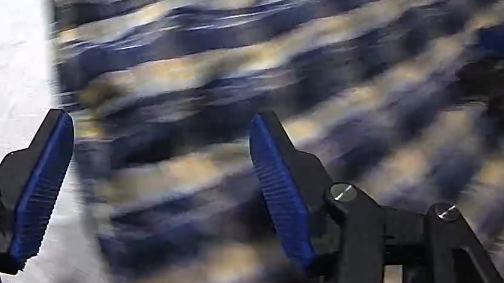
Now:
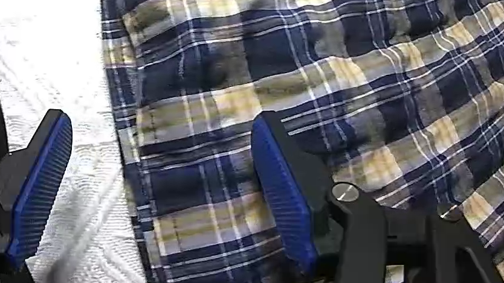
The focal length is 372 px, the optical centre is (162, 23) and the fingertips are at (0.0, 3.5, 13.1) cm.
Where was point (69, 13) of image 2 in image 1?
[22, 85]
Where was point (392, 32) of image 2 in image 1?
[349, 80]
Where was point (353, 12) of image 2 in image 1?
[309, 70]
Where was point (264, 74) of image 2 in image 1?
[223, 141]
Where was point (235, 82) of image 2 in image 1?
[195, 151]
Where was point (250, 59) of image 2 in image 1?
[209, 129]
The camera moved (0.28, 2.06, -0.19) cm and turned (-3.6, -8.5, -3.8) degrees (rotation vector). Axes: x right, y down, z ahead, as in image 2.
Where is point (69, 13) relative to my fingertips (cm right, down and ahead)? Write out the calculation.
In image 1: (22, 85)
Lens distortion: too large to triangulate
Depth ≈ 17.8 cm
Right of the camera = (x - centre x) * depth / focal length = (69 - 162) * 17.8 / 372 = -4.5 cm
Down from the camera = (y - centre y) * depth / focal length = (13 - 23) * 17.8 / 372 = -0.5 cm
From the fingertips = (right, down, depth) - fingertips = (-4.5, -0.5, 17.8) - (0.0, 3.5, 13.1) = (-4.5, -4.0, 4.7) cm
If I closed now, would that point be between the fingertips? no
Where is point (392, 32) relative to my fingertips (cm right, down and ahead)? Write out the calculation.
In image 1: (349, 80)
Lens distortion: too large to triangulate
Depth ≈ 15.3 cm
Right of the camera ≈ 11.0 cm
Down from the camera ≈ 0.4 cm
From the fingertips = (right, down, depth) - fingertips = (11.0, 0.4, 15.3) - (0.0, 3.5, 13.1) = (11.0, -3.1, 2.2) cm
If I closed now, would that point be between the fingertips? no
